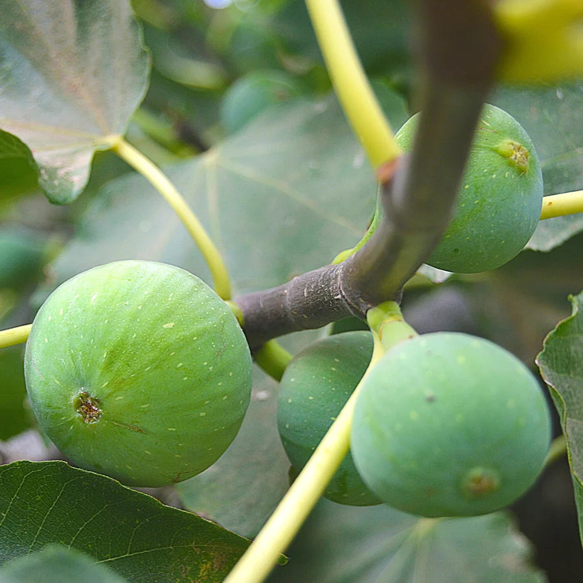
- width across the unripe fig at column 137, row 373: 43 mm
- the yellow-green stem at column 180, row 210 physical width: 3 mm
- front-most of the dark shadowed fig at column 322, row 405, the yellow-green stem at column 180, row 210: the dark shadowed fig
